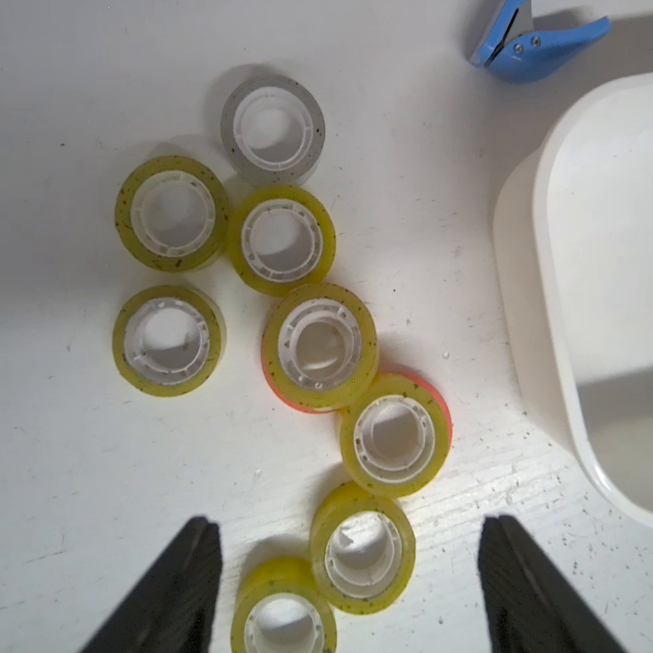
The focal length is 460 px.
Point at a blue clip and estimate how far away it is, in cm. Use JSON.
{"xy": [519, 51], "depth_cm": 21.9}
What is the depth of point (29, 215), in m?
0.210
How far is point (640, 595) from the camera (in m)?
0.240
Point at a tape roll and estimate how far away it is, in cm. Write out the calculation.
Location: (363, 540)
Edge pixels: (311, 529), (410, 576)
Apparent span = sqrt((410 - 311)^2 + (576 - 529)^2) = 110 px
True span: about 4.9 cm
Distance from the camera = focal length * true span / apparent span = 460 * 4.9 / 110 = 20.5 cm
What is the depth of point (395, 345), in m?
0.228
